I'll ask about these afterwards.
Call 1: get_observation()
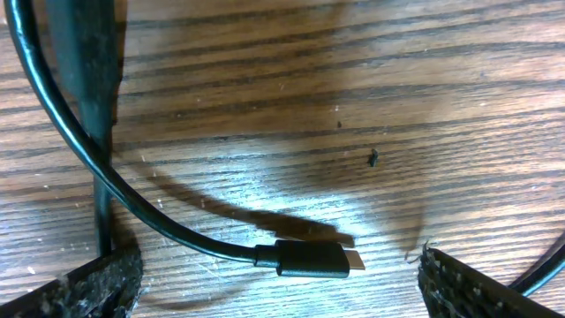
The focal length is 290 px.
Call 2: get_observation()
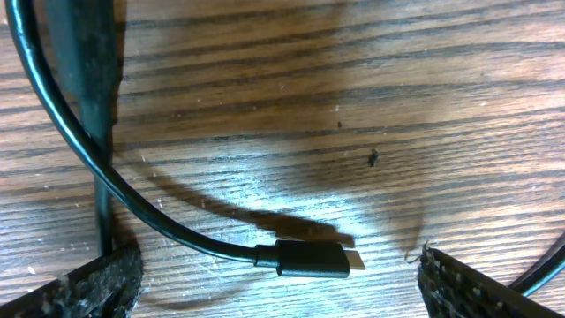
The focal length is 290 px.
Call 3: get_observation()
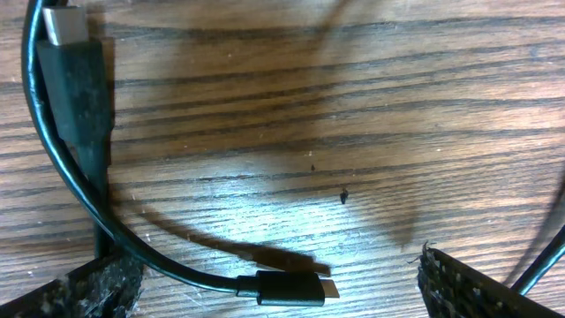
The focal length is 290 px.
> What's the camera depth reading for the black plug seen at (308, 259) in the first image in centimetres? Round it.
9 centimetres
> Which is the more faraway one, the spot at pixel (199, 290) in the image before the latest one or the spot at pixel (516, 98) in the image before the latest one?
The spot at pixel (199, 290) in the image before the latest one
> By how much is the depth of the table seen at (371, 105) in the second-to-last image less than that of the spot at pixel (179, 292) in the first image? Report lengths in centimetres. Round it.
3 centimetres
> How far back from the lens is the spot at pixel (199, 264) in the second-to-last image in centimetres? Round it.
10 centimetres
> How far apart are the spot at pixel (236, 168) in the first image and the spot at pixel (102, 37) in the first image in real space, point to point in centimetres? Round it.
5 centimetres
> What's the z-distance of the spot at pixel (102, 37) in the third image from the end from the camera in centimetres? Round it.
7 centimetres
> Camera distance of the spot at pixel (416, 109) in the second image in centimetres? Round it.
8 centimetres
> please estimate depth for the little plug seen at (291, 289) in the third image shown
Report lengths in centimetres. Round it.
10 centimetres
